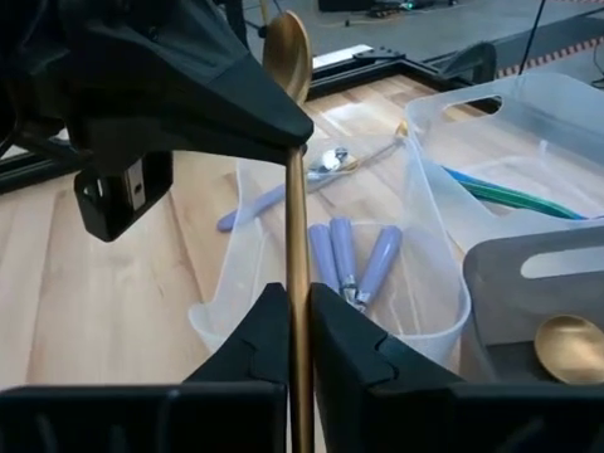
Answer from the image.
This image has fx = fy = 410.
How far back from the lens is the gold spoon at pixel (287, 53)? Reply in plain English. The camera is 0.152m from the gold spoon at pixel (287, 53).
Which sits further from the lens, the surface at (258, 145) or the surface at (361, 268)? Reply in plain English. The surface at (361, 268), by depth.
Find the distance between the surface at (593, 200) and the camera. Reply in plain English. Roughly 0.365m.
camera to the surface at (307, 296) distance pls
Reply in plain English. That's 0.102m.
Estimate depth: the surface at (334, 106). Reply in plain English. It's about 0.583m away.
